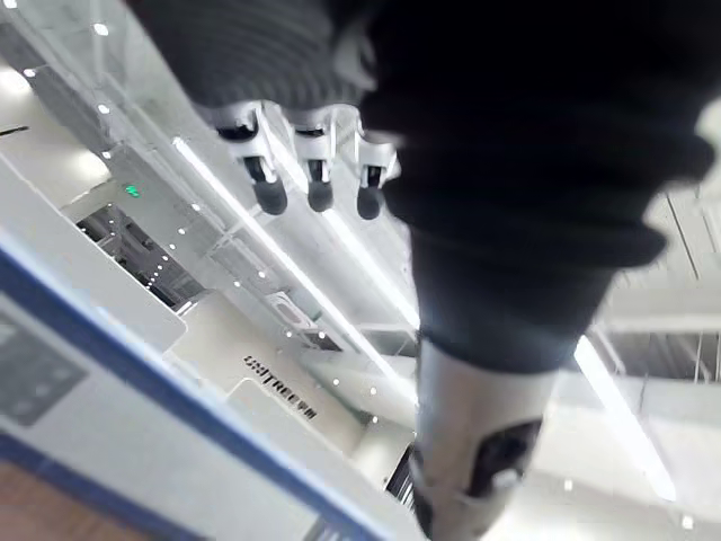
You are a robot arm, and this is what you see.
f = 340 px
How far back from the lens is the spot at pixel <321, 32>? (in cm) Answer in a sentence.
Along the camera's viewing axis, the spot at pixel <321, 32> is 4.5 cm out.
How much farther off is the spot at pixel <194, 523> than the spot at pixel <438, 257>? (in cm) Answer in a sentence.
The spot at pixel <194, 523> is more remote from the camera than the spot at pixel <438, 257> by 16.5 cm.
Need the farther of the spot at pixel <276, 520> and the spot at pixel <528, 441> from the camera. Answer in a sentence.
In terms of distance to the camera, between the spot at pixel <276, 520> and the spot at pixel <528, 441> the larger belongs to the spot at pixel <276, 520>.
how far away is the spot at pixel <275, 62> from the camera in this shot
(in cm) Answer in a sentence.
The depth of the spot at pixel <275, 62> is 5.3 cm.
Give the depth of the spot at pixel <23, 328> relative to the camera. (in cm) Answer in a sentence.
The spot at pixel <23, 328> is at a depth of 18.2 cm.
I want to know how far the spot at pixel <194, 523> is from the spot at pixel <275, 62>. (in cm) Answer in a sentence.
The distance from the spot at pixel <194, 523> to the spot at pixel <275, 62> is 26.8 cm.
